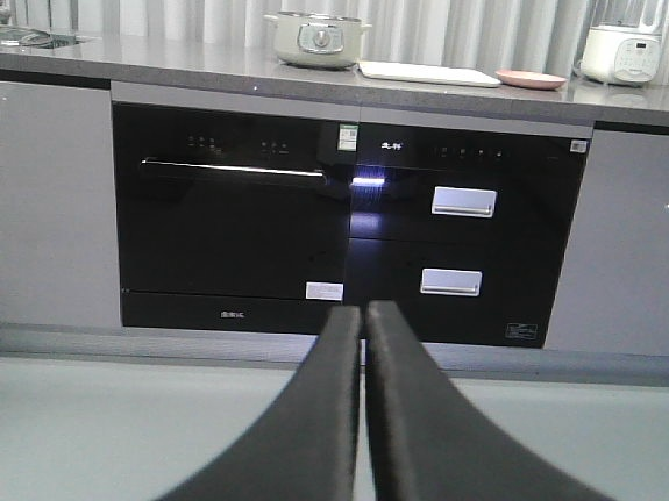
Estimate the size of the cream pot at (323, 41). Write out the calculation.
Actual size ≈ 23.5 cm
Edges: (274, 36), (361, 45)
Size in the image = sqrt((361 - 274)^2 + (45 - 36)^2) = 87 px
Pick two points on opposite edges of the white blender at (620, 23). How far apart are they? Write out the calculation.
Actual size ≈ 22.8 cm
Edges: (592, 19), (661, 30)
Size in the image = sqrt((661 - 592)^2 + (30 - 19)^2) = 70 px
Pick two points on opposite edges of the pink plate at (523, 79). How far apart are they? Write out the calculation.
Actual size ≈ 17.8 cm
Edges: (496, 76), (563, 84)
Size in the image = sqrt((563 - 496)^2 + (84 - 76)^2) = 67 px
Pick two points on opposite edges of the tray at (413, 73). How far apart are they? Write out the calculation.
Actual size ≈ 38.1 cm
Edges: (358, 69), (499, 80)
Size in the image = sqrt((499 - 358)^2 + (80 - 69)^2) = 141 px
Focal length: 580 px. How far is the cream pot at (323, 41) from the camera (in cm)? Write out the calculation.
Depth = focal length * actual size / size in the image = 580 * 23.5 / 87 = 156.7 cm
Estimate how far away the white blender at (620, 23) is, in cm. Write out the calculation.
Depth = focal length * actual size / size in the image = 580 * 22.8 / 70 = 188.9 cm
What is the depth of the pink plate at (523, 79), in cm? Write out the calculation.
Depth = focal length * actual size / size in the image = 580 * 17.8 / 67 = 154.1 cm
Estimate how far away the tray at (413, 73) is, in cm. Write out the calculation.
Depth = focal length * actual size / size in the image = 580 * 38.1 / 141 = 156.7 cm
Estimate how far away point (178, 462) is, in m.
1.270
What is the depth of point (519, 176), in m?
1.471
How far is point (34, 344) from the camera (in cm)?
156.6
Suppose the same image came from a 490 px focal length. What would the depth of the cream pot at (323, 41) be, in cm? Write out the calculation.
Depth = focal length * actual size / size in the image = 490 * 23.5 / 87 = 132.4 cm
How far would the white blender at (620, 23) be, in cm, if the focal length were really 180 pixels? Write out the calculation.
Depth = focal length * actual size / size in the image = 180 * 22.8 / 70 = 58.6 cm
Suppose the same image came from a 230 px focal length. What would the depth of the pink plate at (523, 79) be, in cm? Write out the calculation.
Depth = focal length * actual size / size in the image = 230 * 17.8 / 67 = 61.1 cm
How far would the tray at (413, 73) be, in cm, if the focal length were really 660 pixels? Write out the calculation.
Depth = focal length * actual size / size in the image = 660 * 38.1 / 141 = 178.3 cm
